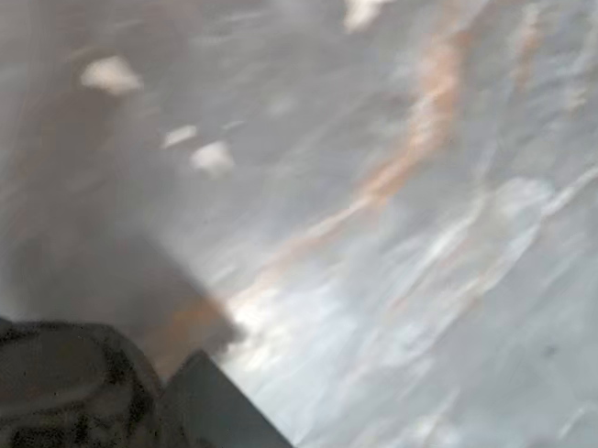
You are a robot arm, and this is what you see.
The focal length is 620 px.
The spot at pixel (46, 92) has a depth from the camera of 10.8 cm.
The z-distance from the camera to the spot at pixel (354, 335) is 14.3 cm.
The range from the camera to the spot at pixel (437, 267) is 14.4 cm.
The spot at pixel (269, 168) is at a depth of 12.6 cm.
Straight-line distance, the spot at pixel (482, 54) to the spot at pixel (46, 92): 8.1 cm.
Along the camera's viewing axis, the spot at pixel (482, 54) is 13.2 cm out.
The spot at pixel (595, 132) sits 14.4 cm from the camera.
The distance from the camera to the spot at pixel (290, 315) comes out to 13.8 cm.
